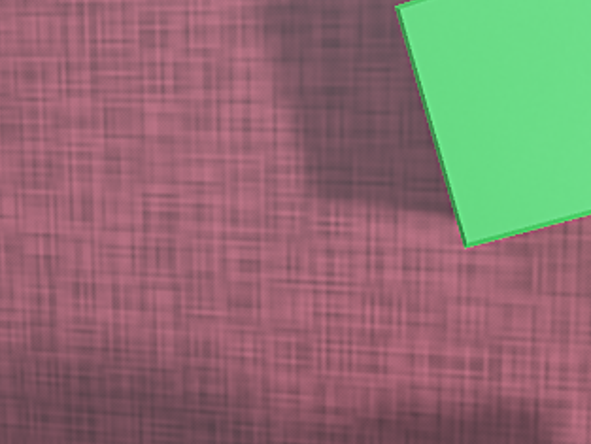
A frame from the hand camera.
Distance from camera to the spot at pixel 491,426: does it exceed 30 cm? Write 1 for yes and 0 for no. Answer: 0
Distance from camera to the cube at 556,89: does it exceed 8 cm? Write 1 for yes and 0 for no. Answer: 1
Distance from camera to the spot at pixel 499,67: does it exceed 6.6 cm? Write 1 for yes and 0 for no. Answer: 1
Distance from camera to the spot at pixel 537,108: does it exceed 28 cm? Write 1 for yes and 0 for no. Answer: 0
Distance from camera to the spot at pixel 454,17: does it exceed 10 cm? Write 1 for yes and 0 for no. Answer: 1
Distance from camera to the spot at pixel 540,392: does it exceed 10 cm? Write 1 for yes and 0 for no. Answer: 1
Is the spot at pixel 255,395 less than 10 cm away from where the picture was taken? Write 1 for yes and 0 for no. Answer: 0
